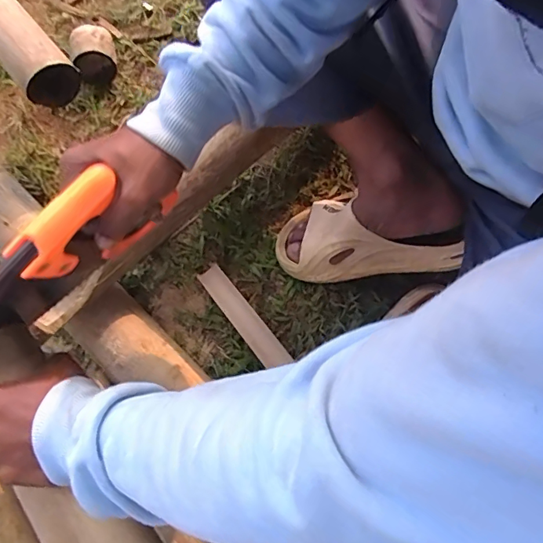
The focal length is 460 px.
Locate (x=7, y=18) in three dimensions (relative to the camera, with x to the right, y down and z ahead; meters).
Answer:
(-0.321, -0.307, 0.533)

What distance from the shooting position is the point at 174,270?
66.0 centimetres

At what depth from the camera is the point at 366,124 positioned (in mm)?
529

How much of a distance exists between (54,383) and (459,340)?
1.114ft

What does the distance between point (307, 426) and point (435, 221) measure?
1.291ft

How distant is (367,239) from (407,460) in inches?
17.28

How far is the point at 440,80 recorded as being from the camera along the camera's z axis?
354 mm

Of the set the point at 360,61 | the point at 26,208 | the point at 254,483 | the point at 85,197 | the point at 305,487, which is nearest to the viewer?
the point at 305,487

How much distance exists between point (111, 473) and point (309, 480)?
169mm

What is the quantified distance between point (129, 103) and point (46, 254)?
452mm

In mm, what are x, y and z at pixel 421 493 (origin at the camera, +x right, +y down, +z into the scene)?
(48, 71, 155)

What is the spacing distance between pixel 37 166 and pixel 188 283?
283 millimetres

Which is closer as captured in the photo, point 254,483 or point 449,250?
point 254,483

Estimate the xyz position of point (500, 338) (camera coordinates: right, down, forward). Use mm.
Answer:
(67, 19, 142)

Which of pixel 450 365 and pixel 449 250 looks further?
pixel 449 250

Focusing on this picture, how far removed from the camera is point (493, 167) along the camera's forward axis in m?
0.343

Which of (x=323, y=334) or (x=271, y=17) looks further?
(x=323, y=334)

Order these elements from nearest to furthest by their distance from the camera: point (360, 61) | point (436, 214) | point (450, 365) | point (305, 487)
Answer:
point (450, 365)
point (305, 487)
point (360, 61)
point (436, 214)

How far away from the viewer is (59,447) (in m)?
0.348

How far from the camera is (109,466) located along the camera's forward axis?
0.302m

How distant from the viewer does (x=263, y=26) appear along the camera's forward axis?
13.40 inches

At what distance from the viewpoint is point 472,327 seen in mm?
153

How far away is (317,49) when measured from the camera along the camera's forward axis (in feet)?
1.169
